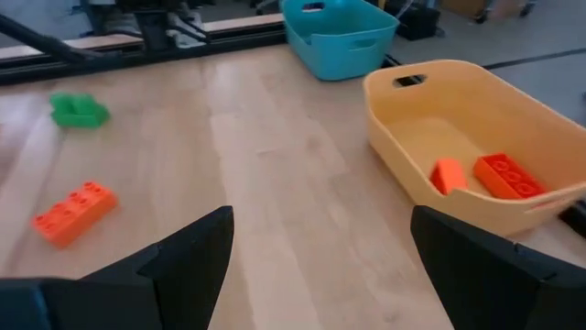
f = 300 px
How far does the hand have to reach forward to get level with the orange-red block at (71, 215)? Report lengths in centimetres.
13.7 centimeters forward.
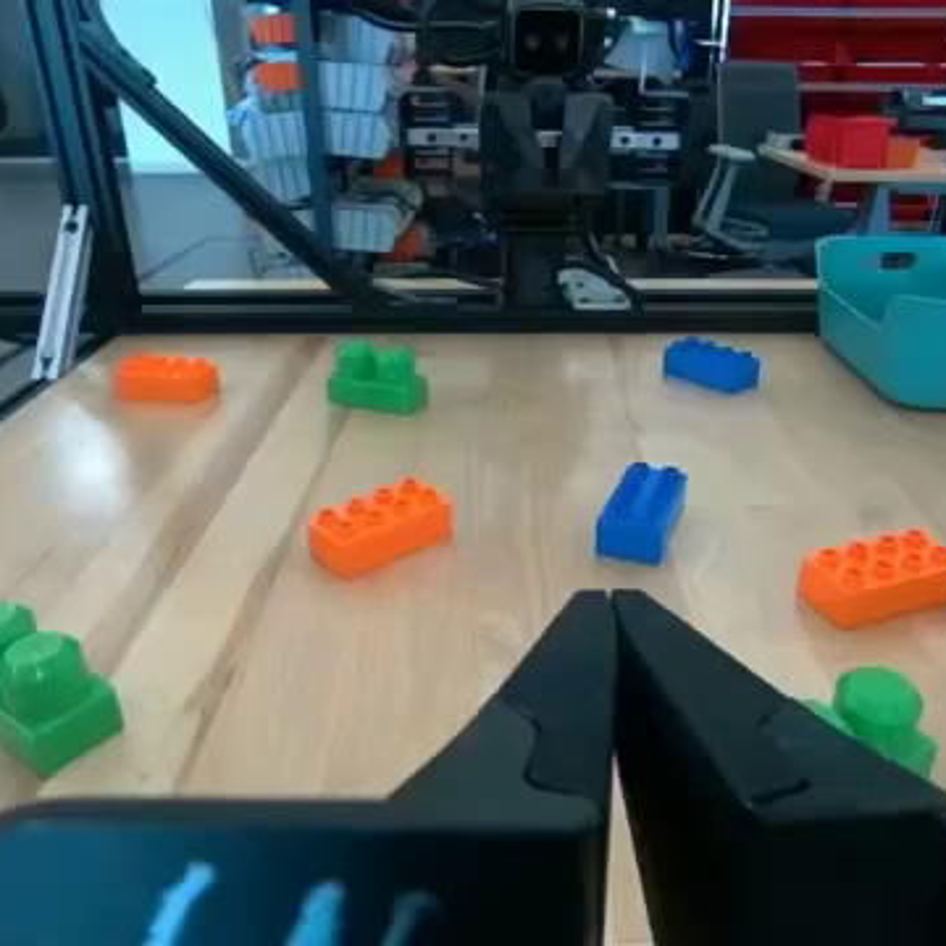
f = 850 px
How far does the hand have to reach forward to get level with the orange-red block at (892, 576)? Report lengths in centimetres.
22.7 centimeters forward.
